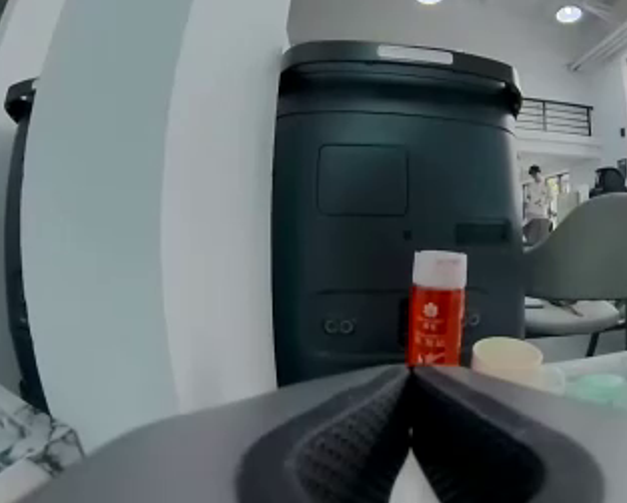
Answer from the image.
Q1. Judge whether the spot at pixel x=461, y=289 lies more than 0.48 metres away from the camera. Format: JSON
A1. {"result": false}

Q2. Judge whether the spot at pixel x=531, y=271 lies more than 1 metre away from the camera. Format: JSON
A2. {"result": false}

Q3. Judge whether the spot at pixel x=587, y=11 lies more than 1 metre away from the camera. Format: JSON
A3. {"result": true}

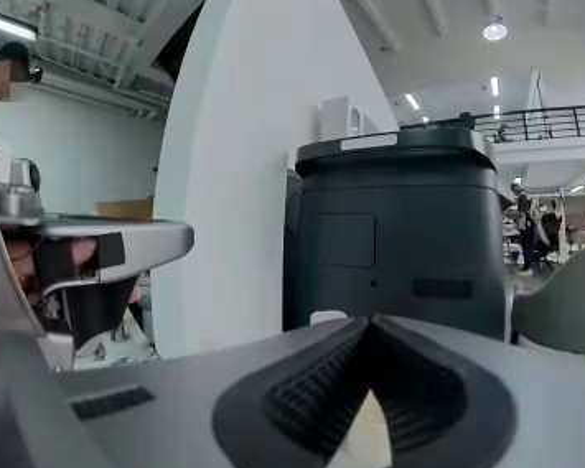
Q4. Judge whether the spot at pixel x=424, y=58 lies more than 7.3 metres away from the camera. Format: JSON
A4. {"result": false}

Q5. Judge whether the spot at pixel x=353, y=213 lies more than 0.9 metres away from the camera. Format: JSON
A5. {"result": false}

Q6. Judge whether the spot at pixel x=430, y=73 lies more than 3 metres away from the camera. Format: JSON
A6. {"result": true}

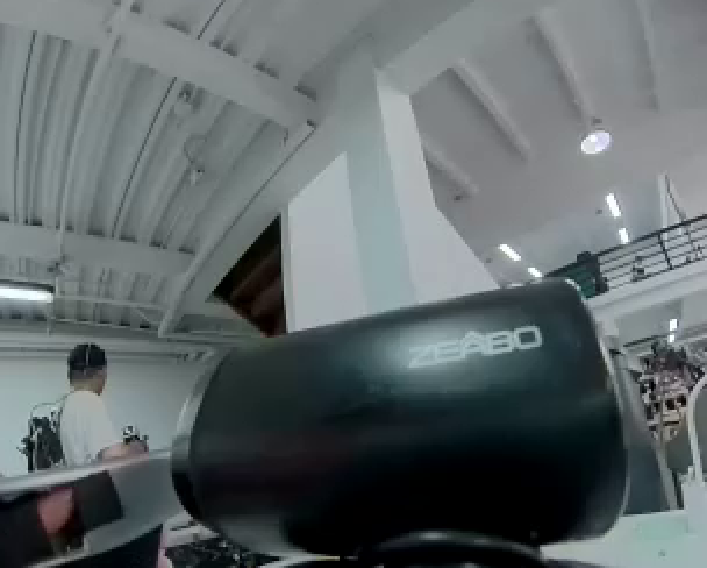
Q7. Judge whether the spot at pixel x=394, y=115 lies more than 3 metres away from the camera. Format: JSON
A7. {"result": false}

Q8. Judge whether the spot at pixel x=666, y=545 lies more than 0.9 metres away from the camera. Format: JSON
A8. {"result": false}

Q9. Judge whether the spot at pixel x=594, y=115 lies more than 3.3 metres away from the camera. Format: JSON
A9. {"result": true}

